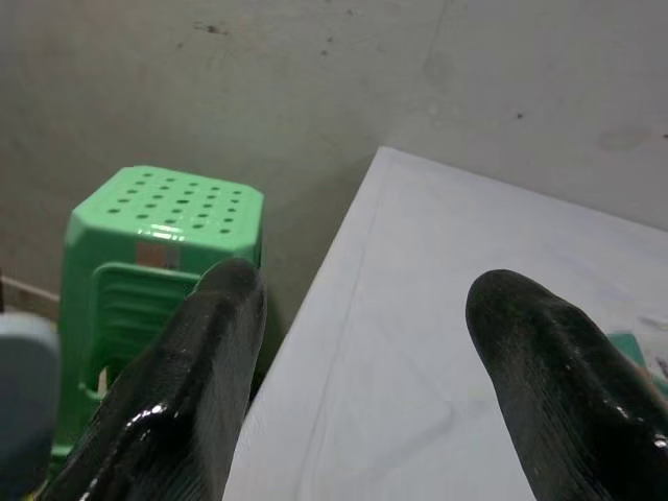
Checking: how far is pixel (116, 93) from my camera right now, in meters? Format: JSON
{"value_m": 0.861}

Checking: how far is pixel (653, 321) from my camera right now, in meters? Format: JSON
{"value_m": 0.395}

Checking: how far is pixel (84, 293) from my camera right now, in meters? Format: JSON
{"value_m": 0.615}

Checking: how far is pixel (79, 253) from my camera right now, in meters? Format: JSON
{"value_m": 0.587}

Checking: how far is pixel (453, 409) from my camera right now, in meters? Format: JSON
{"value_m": 0.218}

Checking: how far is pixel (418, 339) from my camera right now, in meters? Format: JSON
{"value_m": 0.269}

